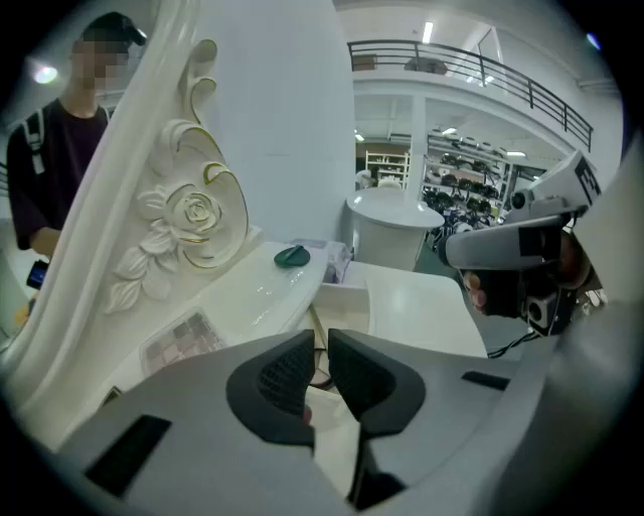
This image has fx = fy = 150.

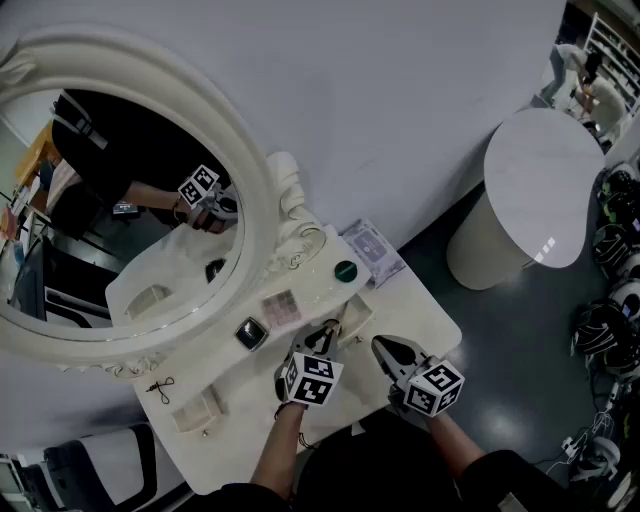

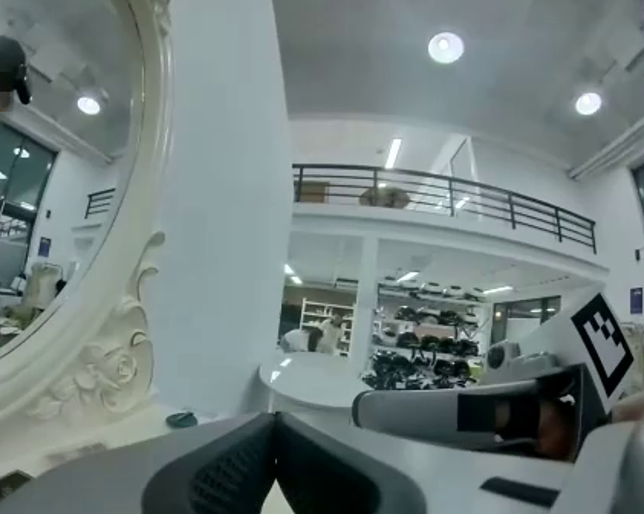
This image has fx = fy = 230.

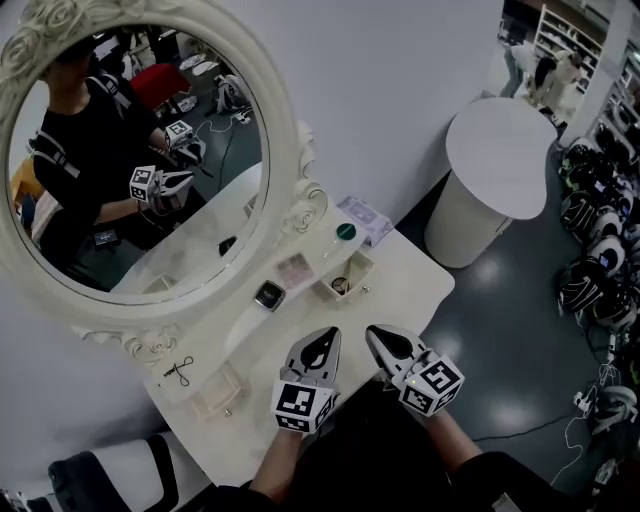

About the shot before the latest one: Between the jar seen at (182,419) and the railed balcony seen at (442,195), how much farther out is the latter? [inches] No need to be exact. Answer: 161
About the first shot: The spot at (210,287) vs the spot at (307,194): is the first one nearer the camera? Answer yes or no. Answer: Yes.
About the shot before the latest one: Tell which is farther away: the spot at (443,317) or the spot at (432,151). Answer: spot at (432,151)
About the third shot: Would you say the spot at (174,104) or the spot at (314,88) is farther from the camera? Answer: spot at (314,88)
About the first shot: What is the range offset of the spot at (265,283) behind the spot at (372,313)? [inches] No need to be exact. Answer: 1
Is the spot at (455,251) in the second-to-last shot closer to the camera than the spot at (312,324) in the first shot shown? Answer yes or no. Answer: No.
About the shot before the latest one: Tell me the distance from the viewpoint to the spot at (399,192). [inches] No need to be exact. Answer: 173
